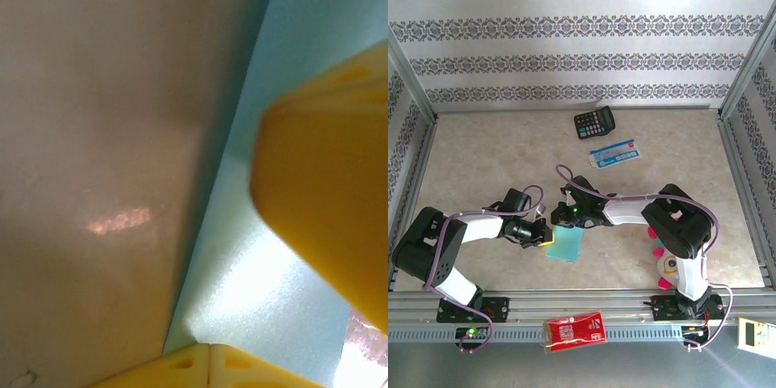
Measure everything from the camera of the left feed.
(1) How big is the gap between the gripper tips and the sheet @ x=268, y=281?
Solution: Straight-line range from the fingertips to the sheet @ x=268, y=281: 28 mm.
